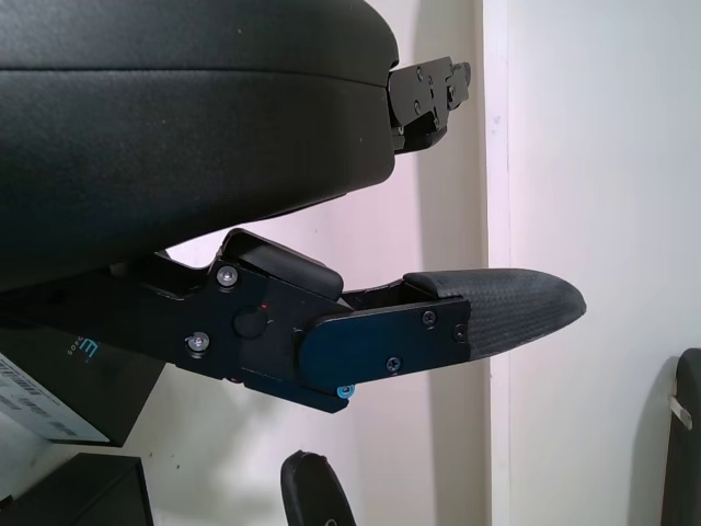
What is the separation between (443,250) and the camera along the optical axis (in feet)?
2.009

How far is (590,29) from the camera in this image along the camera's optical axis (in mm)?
544

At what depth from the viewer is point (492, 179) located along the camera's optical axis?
57.1 cm

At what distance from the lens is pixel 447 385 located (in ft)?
2.004

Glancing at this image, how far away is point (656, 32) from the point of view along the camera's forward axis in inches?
21.41

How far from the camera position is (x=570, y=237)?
1.902 ft

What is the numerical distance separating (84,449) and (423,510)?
1.862 feet

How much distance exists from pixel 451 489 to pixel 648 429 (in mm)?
298

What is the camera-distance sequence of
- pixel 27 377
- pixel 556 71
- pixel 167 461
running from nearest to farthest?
1. pixel 27 377
2. pixel 167 461
3. pixel 556 71

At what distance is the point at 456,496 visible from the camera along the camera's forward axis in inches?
24.99

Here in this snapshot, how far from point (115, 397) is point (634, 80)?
66.5 centimetres

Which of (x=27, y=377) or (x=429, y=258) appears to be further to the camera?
(x=429, y=258)

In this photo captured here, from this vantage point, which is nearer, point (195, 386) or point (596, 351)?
point (195, 386)

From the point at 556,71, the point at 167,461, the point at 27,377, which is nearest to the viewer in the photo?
the point at 27,377

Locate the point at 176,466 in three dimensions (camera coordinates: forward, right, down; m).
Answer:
(0.273, -0.111, 0.131)

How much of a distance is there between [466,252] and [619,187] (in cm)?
21.7

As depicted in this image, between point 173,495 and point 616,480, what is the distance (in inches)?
25.26

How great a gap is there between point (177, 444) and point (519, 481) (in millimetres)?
543

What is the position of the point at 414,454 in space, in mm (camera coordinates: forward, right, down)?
(626, 95, 282)

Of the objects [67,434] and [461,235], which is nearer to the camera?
[67,434]

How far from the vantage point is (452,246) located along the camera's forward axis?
2.006 feet

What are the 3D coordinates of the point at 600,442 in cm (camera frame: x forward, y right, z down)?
(61.8, 36.4, 26.3)

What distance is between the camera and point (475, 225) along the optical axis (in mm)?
607
